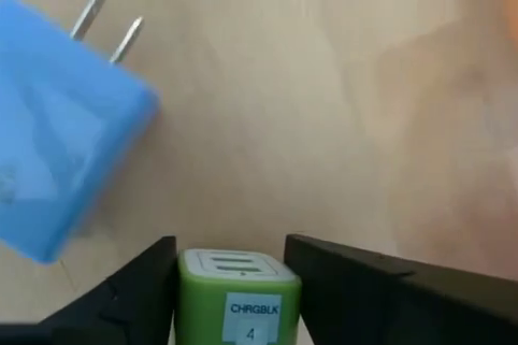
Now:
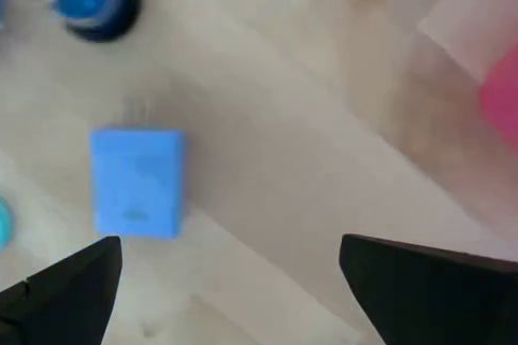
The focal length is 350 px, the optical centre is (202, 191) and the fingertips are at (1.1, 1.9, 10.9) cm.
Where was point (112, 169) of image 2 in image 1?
out of view
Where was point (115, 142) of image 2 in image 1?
[35, 42]
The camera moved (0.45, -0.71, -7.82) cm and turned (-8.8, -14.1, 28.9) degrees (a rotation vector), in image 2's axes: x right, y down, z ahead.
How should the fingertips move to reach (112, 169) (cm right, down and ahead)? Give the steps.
Match in image 1: out of view, so can't triangulate
Estimated depth ≈ 17.2 cm
Right of the camera = (x - centre x) * depth / focal length = (112 - 202) * 17.2 / 350 = -4.4 cm
Down from the camera = (y - centre y) * depth / focal length = (169 - 191) * 17.2 / 350 = -1.1 cm
From the fingertips = (right, down, depth) - fingertips = (-4.4, -1.1, 17.2) - (1.1, 1.9, 10.9) = (-5.5, -3.0, 6.3) cm
Between the fingers? no
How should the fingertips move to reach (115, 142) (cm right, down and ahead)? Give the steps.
Match in image 1: (35, 42)
Lens distortion: small
Without the rotation = (35, 42) rotated by (8.8, 14.1, -28.9) degrees = (62, 73)
Disparity in y = 73 - 142 = -69 px
Pixels from centre = 73 - 191 = -118 px
Depth = (focal length * move down - pixels from centre * move ahead) / disparity = (350 * (-0.71) - (-118) * (-7.82)) / (-69) = (-248.5 - 922.76) / (-69) = -1171.26 / (-69) = 17.0 cm
Right of the camera = (x - centre x) * depth / focal length = (115 - 202) * 17.0 / 350 = -4.2 cm
Down from the camera = (y - centre y) * depth / focal length = (142 - 191) * 17.0 / 350 = -2.4 cm
From the fingertips = (right, down, depth) - fingertips = (-4.2, -2.4, 17.0) - (1.1, 1.9, 10.9) = (-5.3, -4.3, 6.1) cm
Between the fingers? no
